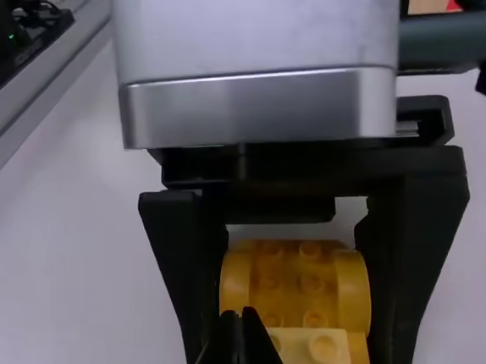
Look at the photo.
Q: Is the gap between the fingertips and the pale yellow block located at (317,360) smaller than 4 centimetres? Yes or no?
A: yes
